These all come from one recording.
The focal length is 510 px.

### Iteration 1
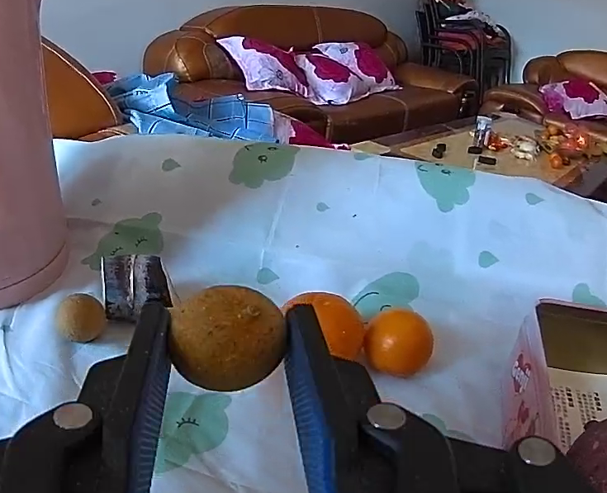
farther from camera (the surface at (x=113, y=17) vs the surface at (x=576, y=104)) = The surface at (x=576, y=104).
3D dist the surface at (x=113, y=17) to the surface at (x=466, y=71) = 9 feet.
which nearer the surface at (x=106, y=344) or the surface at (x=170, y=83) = The surface at (x=106, y=344).

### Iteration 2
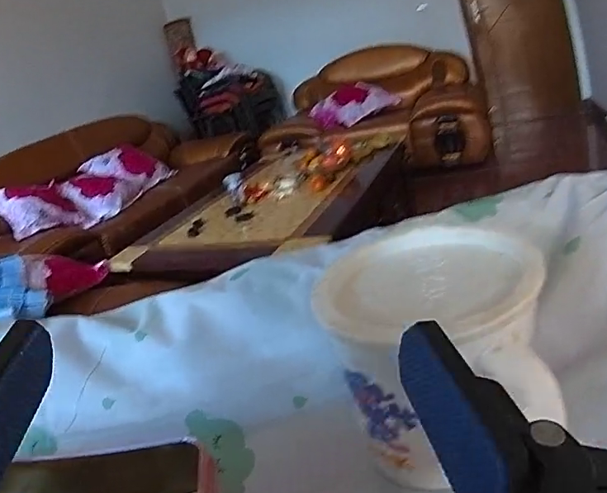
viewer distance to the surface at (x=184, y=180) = 10 feet.
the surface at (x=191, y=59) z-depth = 14 feet.
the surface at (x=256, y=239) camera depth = 5 feet.
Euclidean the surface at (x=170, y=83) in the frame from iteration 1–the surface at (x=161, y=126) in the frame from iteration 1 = 1 foot.
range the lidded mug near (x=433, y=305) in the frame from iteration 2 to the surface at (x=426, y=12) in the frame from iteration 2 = 14 feet.

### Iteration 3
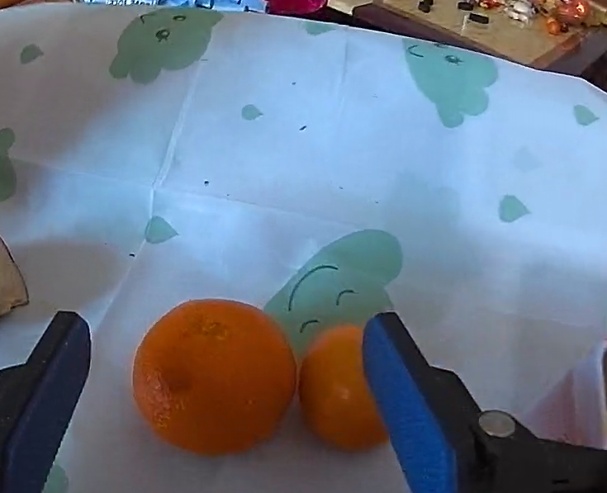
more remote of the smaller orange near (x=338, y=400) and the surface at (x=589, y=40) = The surface at (x=589, y=40).
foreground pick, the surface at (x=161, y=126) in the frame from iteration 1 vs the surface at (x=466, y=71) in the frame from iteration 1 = The surface at (x=161, y=126) in the frame from iteration 1.
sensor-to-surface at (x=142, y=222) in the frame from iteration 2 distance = 8 feet.
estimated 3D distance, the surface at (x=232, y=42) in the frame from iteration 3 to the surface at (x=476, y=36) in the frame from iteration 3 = 4 feet.
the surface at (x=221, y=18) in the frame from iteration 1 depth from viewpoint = 8 feet.
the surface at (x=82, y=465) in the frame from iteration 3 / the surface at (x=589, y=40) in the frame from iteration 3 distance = 7 feet.
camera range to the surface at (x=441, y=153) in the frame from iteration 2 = 10 feet.
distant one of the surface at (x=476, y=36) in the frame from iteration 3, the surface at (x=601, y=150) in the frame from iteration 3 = The surface at (x=476, y=36) in the frame from iteration 3.
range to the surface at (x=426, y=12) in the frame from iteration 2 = 12 feet.
